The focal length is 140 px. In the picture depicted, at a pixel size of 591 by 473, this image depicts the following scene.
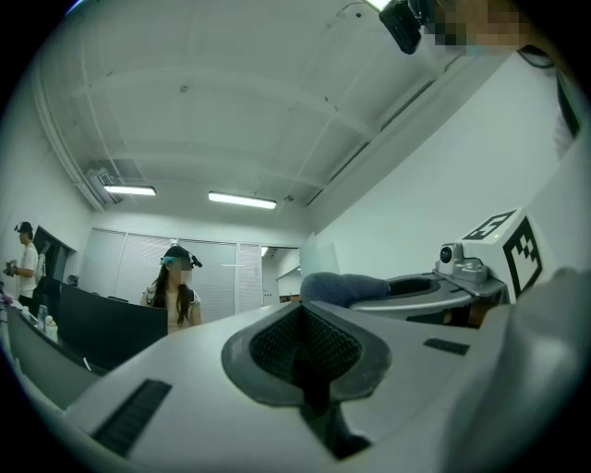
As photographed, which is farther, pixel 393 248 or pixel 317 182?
pixel 317 182

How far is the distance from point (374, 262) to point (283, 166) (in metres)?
2.43

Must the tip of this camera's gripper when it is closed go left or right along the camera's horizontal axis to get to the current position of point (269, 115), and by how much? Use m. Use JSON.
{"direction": "left", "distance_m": 0.447}

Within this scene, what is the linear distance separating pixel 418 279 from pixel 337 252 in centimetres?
245.2

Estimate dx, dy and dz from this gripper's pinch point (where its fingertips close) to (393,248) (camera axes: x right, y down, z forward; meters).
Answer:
(1.188, 0.149, 1.434)

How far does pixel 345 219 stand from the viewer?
238.1 centimetres

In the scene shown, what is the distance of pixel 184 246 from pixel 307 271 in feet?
8.12

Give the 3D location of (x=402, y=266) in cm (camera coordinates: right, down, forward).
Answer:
(123.8, 40.3, 141.6)

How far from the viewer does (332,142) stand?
2289mm

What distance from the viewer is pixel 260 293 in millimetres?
2461

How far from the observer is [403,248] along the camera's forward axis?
1.44 metres

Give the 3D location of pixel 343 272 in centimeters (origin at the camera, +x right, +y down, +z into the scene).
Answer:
(78.0, 67.2, 227.2)

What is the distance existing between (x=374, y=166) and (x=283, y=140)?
1.64 meters

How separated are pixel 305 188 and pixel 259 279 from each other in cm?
238.9

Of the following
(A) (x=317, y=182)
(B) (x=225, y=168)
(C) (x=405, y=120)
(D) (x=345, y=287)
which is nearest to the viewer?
(D) (x=345, y=287)

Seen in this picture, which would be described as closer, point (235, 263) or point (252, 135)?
point (252, 135)

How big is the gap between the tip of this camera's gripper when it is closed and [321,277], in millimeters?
26

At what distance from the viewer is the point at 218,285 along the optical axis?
2207 mm

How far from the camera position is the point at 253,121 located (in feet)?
5.75

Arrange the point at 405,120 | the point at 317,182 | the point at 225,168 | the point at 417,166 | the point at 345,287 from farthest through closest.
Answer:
the point at 317,182
the point at 225,168
the point at 405,120
the point at 417,166
the point at 345,287

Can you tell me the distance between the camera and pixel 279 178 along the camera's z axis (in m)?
2.98

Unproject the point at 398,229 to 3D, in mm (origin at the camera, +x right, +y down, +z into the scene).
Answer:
(1243, -41, 1517)

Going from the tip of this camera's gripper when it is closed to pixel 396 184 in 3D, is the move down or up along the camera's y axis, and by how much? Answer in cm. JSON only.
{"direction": "up", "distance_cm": 69.5}

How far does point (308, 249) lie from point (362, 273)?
45.41 inches

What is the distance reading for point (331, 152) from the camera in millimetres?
2509

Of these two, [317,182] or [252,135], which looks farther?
[317,182]

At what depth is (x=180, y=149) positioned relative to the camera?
5.932 feet
